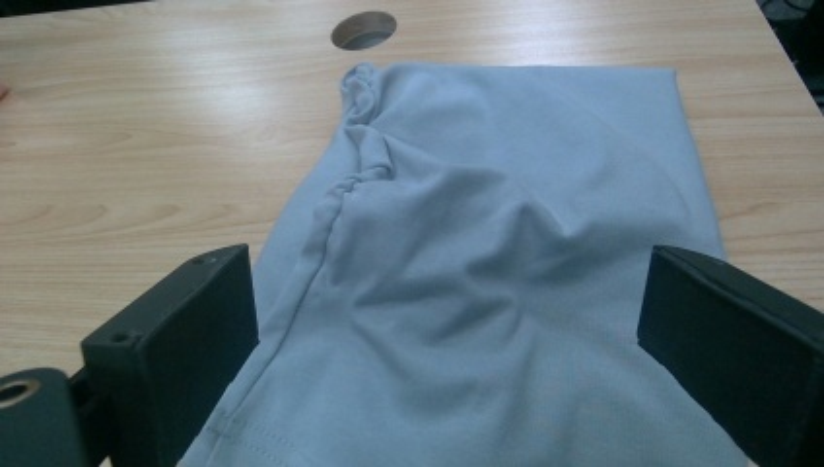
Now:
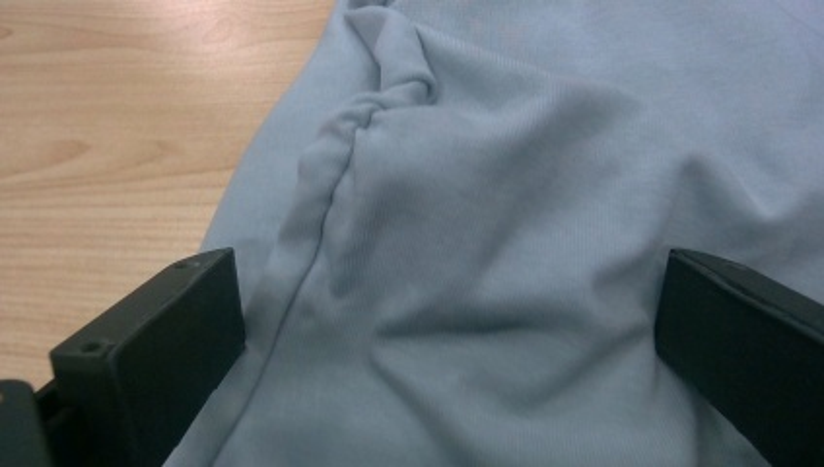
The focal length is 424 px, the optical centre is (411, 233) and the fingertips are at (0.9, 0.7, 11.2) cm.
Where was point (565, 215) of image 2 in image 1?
[454, 235]
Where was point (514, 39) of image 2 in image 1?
[443, 140]
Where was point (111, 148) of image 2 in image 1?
[194, 209]
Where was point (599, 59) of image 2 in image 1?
[499, 150]
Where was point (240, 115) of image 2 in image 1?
[279, 187]
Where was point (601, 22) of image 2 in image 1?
[501, 129]
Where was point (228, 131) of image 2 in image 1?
[271, 197]
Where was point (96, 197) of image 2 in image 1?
[184, 240]
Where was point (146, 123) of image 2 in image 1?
[217, 193]
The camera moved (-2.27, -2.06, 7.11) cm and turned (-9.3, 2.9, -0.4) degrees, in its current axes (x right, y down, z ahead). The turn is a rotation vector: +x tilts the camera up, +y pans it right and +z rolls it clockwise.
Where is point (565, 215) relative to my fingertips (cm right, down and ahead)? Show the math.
In image 1: (454, 235)
Lens distortion: small
Corrected for the turn = (454, 235) rotated by (9.3, -2.9, 0.4) degrees = (433, 166)
Disparity in x = 433 - 565 = -132 px
Pixels from centre = 433 - 411 = 22 px
Depth = (focal length × move right - pixels from centre × move ahead) / disparity = (424 × (-2.27) - 22 × 7.11) / (-132) = (-962.48 - 156.42) / (-132) = -1118.9 / (-132) = 8.5 cm
Right of the camera = (x - centre x) × depth / focal length = (565 - 411) × 8.5 / 424 = 3.1 cm
Down from the camera = (y - centre y) × depth / focal length = (215 - 233) × 8.5 / 424 = -0.4 cm
From the fingertips = (right, down, depth) - fingertips = (3.1, -0.4, 8.5) - (0.9, 0.7, 11.2) = (2.2, -1.1, -2.7) cm
Is that point where the fingertips would close? no
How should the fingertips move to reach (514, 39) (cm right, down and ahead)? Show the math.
In image 1: (443, 140)
Lens distortion: small
Corrected for the turn = (443, 140) rotated by (9.3, -2.9, 0.4) degrees = (423, 65)
Disparity in x = 423 - 514 = -91 px
Pixels from centre = 423 - 411 = 12 px
Depth = (focal length × move right - pixels from centre × move ahead) / disparity = (424 × (-2.27) - 12 × 7.11) / (-91) = (-962.48 - 85.32) / (-91) = -1047.8 / (-91) = 11.5 cm
Right of the camera = (x - centre x) × depth / focal length = (514 - 411) × 11.5 / 424 = 2.8 cm
Down from the camera = (y - centre y) × depth / focal length = (39 - 233) × 11.5 / 424 = -5.3 cm
From the fingertips = (right, down, depth) - fingertips = (2.8, -5.3, 11.5) - (0.9, 0.7, 11.2) = (1.9, -6.0, 0.3) cm
Is that point where the fingertips would close? no
